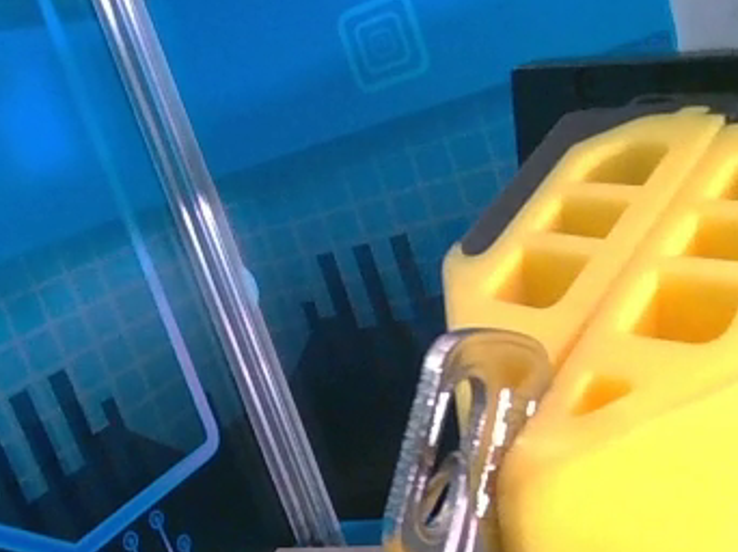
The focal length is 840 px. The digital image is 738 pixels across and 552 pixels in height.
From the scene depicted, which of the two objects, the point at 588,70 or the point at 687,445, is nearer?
the point at 687,445

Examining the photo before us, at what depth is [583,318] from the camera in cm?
9.4

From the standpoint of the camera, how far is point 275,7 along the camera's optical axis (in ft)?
2.595

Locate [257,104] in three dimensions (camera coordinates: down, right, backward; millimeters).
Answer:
(-168, -110, -833)

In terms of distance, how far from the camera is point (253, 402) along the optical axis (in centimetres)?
91.4

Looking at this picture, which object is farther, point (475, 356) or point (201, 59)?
point (201, 59)

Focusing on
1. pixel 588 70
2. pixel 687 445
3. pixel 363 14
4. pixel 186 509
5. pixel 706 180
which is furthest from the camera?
pixel 186 509

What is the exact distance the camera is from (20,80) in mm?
750

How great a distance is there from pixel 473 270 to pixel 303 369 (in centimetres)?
81.7

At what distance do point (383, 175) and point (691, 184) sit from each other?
27.53 inches

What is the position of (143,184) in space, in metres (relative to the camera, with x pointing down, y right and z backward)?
(-0.092, -0.229, -0.852)

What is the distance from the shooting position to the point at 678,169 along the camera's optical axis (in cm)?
10.7

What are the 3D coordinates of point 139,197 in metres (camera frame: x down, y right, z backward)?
(-0.079, -0.232, -0.846)

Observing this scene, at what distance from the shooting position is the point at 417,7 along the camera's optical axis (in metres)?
0.734

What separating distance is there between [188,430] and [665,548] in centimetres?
79.7

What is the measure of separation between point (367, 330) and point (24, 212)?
1.136 feet

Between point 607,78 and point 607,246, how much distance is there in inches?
2.14

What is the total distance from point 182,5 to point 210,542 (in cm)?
53.5

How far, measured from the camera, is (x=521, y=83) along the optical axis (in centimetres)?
15.8

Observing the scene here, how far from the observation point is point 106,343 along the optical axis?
777 mm

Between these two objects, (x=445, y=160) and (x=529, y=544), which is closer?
(x=529, y=544)

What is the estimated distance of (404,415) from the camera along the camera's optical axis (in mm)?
876

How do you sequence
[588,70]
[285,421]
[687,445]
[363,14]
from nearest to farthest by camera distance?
[687,445] < [588,70] < [363,14] < [285,421]
